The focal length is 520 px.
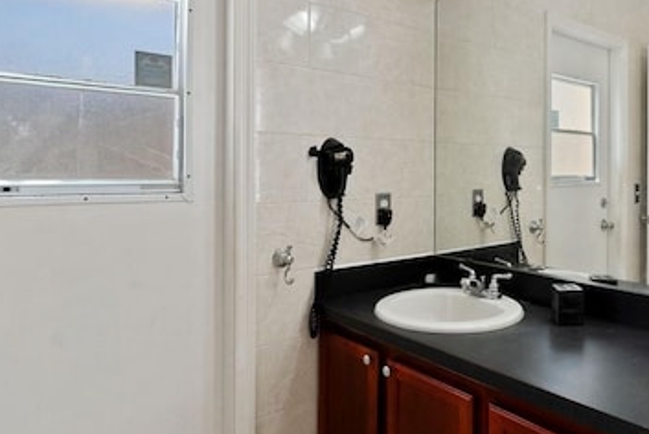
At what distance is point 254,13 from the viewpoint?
5.59ft

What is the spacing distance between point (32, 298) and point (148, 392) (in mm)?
424

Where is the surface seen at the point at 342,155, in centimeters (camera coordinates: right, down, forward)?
(8, -22, 182)

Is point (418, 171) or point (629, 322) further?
point (418, 171)

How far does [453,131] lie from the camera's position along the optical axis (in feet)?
6.87

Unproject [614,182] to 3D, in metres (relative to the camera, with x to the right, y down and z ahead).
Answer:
(0.97, -0.11, 1.56)

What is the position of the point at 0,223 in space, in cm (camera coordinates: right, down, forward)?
(-79, 1, 151)

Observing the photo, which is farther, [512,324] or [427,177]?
[427,177]

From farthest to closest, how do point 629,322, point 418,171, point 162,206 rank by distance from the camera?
point 418,171
point 162,206
point 629,322

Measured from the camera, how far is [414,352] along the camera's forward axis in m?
1.42

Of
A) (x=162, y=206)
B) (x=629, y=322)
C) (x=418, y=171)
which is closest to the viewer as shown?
(x=629, y=322)

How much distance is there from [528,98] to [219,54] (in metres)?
1.11

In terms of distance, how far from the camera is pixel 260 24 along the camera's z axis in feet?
5.66

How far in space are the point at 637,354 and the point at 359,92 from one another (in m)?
1.28

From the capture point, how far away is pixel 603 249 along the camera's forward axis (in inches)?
62.3

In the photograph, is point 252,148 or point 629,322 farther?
point 252,148

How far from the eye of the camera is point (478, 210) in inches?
79.8

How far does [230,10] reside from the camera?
1694 millimetres

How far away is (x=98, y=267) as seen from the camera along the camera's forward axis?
163 cm

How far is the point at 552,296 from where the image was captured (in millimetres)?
1593

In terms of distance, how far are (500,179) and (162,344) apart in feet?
4.34

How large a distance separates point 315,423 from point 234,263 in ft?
2.22

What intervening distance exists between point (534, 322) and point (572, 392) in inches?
20.5
